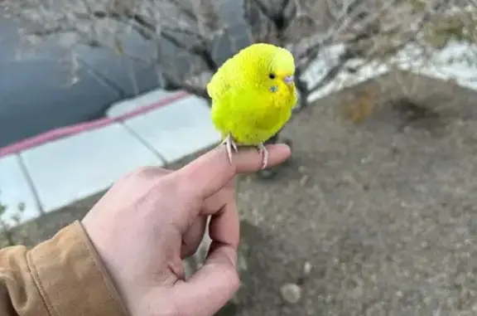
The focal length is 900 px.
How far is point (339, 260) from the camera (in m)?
0.87
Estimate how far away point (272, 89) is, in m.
0.59
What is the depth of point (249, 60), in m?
0.58
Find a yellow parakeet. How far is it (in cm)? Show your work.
Pixel: (253, 96)
Opposite edges: (230, 161), (270, 45)
Apparent size = sqrt((270 - 230)^2 + (161 - 45)^2) = 123 px
Actual size: about 8.0 cm
Depth = focal length * actual size / apparent size = 900 * 8.0 / 123 = 58.5 cm
